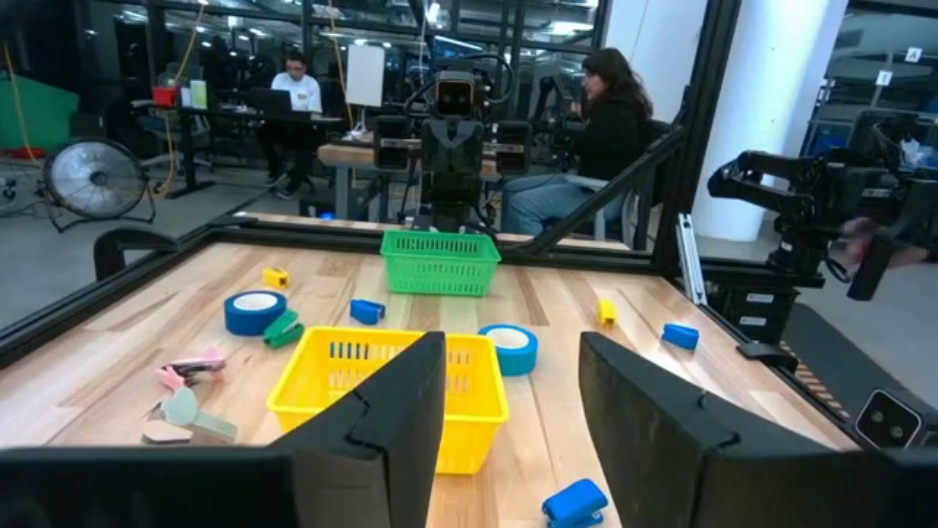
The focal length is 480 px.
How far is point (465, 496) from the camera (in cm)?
31.8
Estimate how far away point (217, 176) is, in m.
4.301
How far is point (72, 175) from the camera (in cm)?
301.4
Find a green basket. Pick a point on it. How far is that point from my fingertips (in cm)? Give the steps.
Where the fingertips would meet: pixel (516, 351), depth: about 11.0 cm
Green basket: pixel (441, 263), depth: about 60.1 cm
Ahead = object depth - fingertip depth = 60.1 - 11.0 = 49.1 cm
Right of the fingertips: about -4.9 cm
Down from the fingertips: about -2.6 cm
Total distance = sqrt(ahead^2 + right^2 + down^2) = sqrt(49.1^2 + (-4.9)^2 + (-2.6)^2) = 49.4 cm
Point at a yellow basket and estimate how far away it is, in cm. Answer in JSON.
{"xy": [324, 374], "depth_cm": 38.8}
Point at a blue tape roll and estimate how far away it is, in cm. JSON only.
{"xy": [255, 308], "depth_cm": 50.0}
